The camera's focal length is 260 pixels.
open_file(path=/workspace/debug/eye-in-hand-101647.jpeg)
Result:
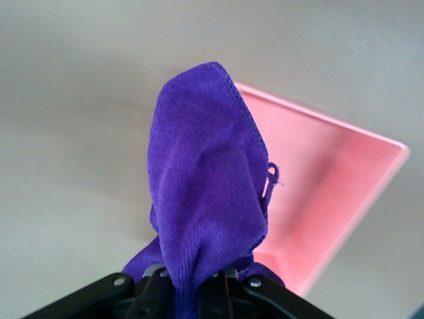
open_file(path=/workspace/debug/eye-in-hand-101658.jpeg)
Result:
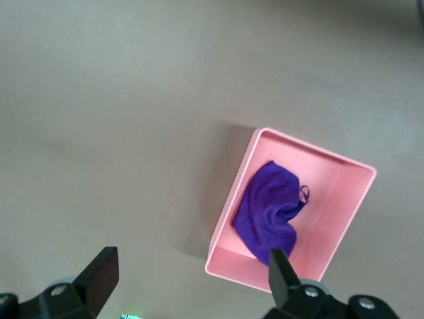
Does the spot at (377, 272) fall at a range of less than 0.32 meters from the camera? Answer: no
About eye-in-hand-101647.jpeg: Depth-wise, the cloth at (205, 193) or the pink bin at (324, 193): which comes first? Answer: the cloth
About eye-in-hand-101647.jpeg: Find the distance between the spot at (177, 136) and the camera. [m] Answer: 0.149 meters
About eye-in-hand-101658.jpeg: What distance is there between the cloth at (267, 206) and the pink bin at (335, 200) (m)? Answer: 0.154 meters
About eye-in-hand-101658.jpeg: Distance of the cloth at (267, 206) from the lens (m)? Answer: 0.564 meters
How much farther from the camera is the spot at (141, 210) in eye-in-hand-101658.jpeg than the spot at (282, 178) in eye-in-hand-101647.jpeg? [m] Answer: 0.162 meters
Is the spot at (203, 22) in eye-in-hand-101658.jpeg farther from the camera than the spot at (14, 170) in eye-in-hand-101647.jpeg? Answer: yes
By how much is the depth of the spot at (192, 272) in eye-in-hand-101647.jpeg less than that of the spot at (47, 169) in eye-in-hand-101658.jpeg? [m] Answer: 0.463 meters
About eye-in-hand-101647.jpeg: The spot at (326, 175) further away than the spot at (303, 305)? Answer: yes
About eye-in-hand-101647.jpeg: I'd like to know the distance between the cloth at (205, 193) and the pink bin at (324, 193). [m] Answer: 0.366 meters
